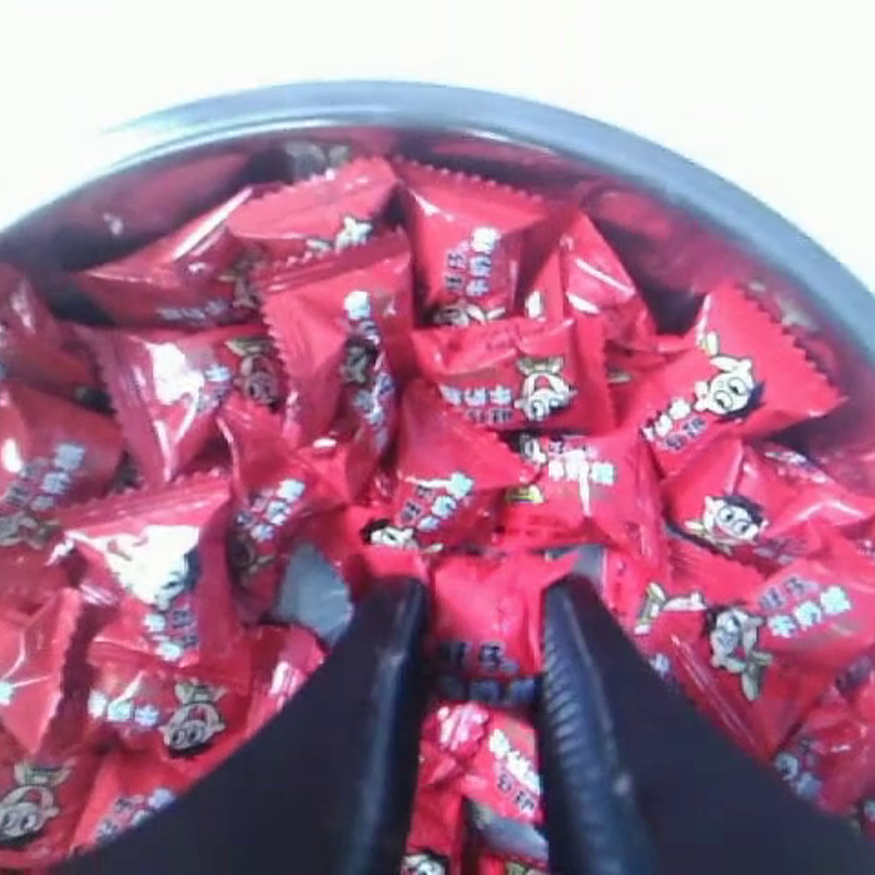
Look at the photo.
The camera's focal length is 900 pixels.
Relative to the red candy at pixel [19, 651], is the gripper on the left side?
=> no
Which vertical image direction gets the gripper out of the way of the red candy?
=> up
In the direction the gripper is pointing, would moving 2 cm leave the fingertips short of the red candy?
=> yes
